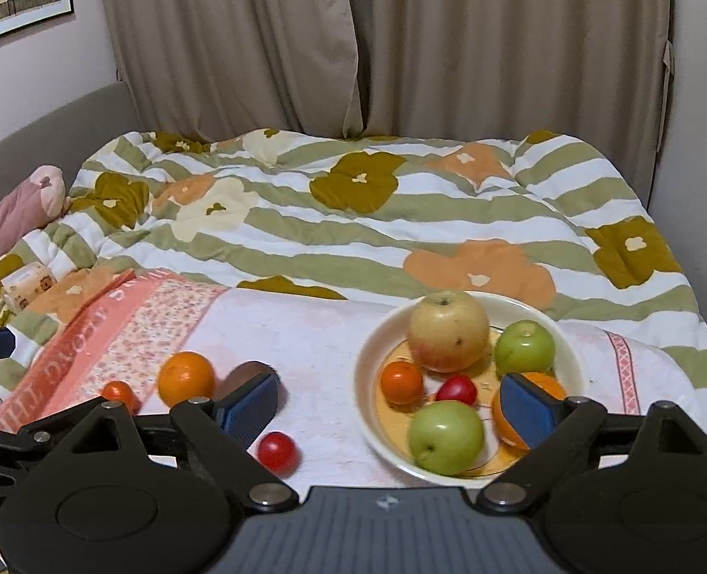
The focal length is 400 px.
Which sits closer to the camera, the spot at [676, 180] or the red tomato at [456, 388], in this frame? red tomato at [456, 388]
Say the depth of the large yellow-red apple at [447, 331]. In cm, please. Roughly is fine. 31
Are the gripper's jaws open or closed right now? Open, with nothing held
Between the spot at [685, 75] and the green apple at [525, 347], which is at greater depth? spot at [685, 75]
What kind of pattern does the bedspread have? It has green and white stripes with big flowers in mustard, orange and cream.
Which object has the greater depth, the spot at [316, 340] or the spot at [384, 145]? spot at [384, 145]
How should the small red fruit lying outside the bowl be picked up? Gently, without squeezing hard
